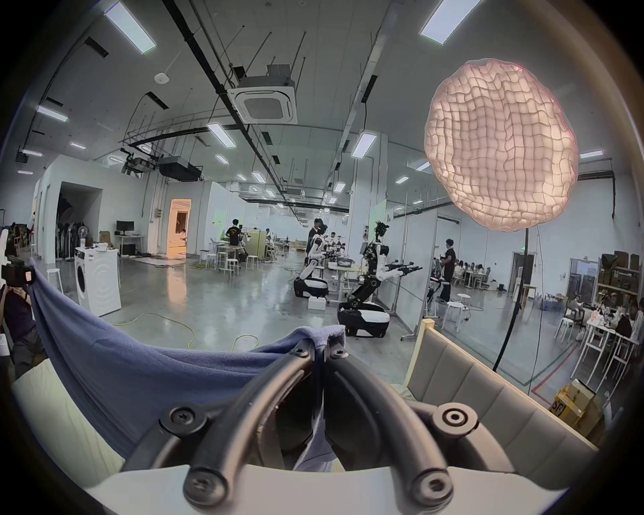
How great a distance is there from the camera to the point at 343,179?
6.497 meters

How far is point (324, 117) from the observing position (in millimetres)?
4512

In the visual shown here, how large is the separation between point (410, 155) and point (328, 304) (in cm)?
582.8

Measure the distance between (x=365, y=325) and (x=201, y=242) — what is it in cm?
616.5

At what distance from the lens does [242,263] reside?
6201 millimetres

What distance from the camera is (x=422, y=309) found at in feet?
7.491

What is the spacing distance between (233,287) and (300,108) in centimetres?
496.0

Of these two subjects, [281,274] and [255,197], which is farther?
[255,197]

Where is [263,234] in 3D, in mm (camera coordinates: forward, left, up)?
(6426, 2053, 802)

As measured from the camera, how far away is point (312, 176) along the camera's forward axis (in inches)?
287.37

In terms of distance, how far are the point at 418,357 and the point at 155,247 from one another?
806.5 centimetres

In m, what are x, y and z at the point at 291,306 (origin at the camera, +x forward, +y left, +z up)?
(3.248, 0.543, -0.857)

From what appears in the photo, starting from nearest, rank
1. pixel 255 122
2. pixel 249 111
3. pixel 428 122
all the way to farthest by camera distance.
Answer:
pixel 428 122 < pixel 249 111 < pixel 255 122

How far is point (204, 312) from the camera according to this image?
242.1 cm

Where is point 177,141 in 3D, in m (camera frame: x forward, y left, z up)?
(4.497, 4.967, 3.988)

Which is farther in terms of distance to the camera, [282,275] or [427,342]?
[282,275]

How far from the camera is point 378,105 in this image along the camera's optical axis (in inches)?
143.10

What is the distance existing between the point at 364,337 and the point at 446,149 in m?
2.276

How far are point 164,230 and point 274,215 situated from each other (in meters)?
4.344

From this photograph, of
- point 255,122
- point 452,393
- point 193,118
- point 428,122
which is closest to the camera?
point 452,393

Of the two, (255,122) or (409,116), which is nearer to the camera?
(255,122)

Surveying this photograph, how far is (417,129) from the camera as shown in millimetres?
4266

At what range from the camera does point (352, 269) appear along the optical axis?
3.545 meters
